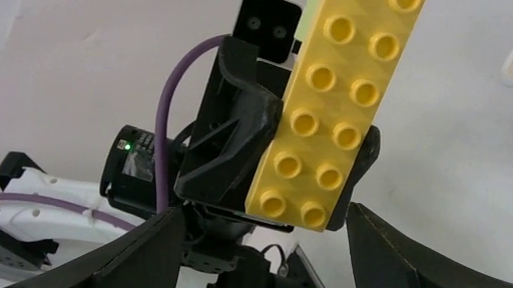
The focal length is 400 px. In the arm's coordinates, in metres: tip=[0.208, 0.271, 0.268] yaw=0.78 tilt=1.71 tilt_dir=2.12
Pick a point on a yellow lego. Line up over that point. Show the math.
Yellow lego: pixel (361, 21)
Going straight down, the gripper lands at: (265, 212)
Offset right in the picture ~ 0.072 m
Offset up in the picture ~ 0.019 m
Picture right, in the arm's axes = (cos(yaw), sin(yaw)) = (cos(0.78), sin(0.78)) = (0.711, 0.703)
Picture up, in the arm's axes = (-sin(yaw), cos(yaw)) = (-0.703, 0.711)
Move = offset right * picture right + offset up * picture up = 0.072 * (0.711, 0.703) + 0.019 * (-0.703, 0.711) = (0.038, 0.064) m
Target = tip + move = (0.208, 0.271) + (0.038, 0.064) = (0.246, 0.335) m
Length of the move = sqrt(0.038**2 + 0.064**2) = 0.074 m
Lined up before moving (within 0.02 m)? 0.074 >= 0.02, so no
